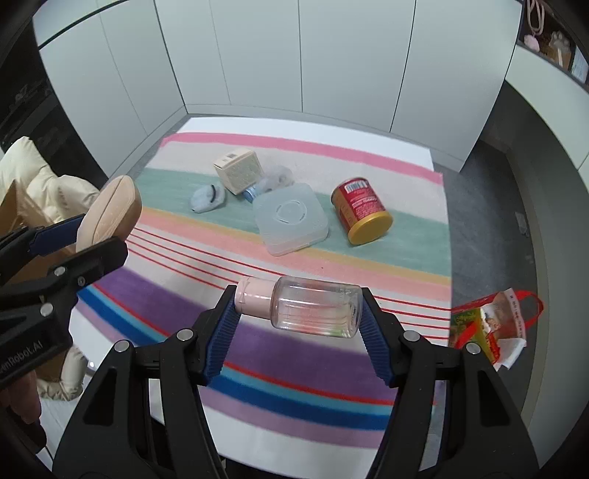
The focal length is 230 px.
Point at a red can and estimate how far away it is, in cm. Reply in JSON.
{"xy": [364, 218], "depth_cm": 23.1}
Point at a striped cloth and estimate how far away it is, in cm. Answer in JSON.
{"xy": [309, 396], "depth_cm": 18.6}
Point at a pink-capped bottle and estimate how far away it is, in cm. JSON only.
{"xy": [311, 306], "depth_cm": 9.6}
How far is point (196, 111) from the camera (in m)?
1.322
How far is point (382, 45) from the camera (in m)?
0.633
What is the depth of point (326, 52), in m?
0.755
